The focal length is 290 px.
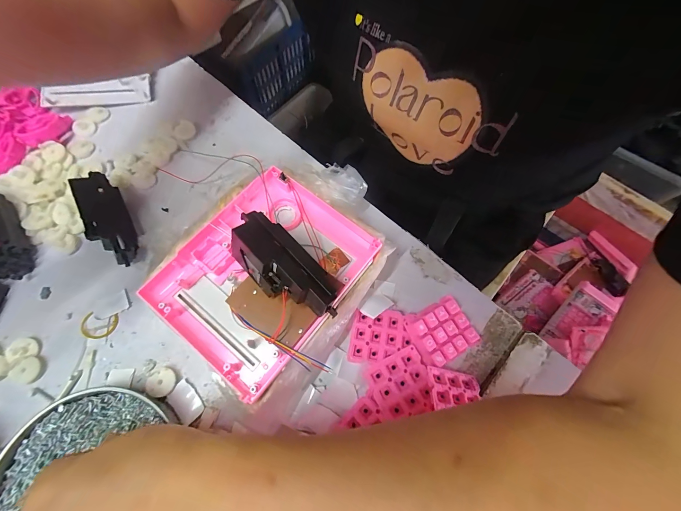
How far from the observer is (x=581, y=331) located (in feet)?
1.924

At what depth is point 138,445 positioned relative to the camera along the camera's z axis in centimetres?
16.2

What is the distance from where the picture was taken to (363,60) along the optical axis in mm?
228

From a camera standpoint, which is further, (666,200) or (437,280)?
(666,200)

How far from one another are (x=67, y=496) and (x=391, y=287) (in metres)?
0.248

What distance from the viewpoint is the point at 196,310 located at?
24.3cm

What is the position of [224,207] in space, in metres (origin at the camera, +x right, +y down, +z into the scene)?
(-0.106, -0.044, 0.264)

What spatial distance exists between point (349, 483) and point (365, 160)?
0.317 metres

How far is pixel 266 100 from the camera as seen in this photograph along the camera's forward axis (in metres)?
0.921

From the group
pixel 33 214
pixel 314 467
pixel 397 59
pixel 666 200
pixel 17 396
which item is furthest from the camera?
pixel 666 200

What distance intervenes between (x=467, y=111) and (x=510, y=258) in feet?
0.833

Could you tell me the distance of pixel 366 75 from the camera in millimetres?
232

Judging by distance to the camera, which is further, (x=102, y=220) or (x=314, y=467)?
(x=102, y=220)

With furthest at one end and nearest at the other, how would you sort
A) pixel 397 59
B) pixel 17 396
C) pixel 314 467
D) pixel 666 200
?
pixel 666 200 → pixel 17 396 → pixel 397 59 → pixel 314 467

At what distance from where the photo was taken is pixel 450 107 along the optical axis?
0.206m

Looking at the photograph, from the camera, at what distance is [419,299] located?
0.280 meters

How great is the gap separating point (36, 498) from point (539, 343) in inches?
13.71

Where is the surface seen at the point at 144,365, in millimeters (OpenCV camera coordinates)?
(-173, 97, 255)

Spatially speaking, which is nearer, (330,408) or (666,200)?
(330,408)

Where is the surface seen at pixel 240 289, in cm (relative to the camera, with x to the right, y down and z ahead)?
(-8.4, 2.8, 24.0)

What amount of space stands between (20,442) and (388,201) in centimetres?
39.2

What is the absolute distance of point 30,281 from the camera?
0.925ft

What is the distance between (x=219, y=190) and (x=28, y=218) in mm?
189
